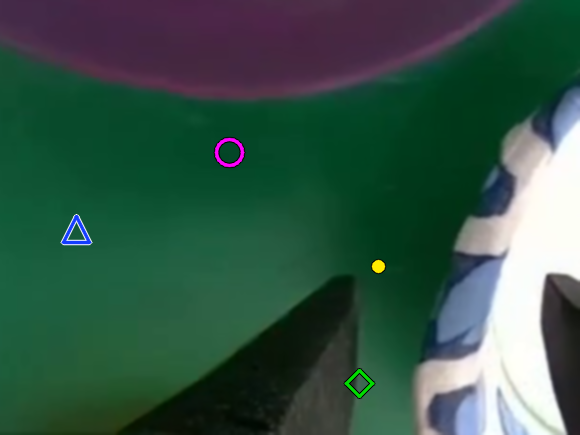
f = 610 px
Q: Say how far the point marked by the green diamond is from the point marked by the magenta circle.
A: 6.4 cm
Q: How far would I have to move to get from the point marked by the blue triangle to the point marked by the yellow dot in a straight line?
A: 6.5 cm
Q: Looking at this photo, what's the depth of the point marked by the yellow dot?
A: 14.1 cm
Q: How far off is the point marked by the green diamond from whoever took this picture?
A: 15.0 cm
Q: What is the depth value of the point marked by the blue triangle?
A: 13.8 cm
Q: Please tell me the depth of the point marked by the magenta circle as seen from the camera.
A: 13.2 cm
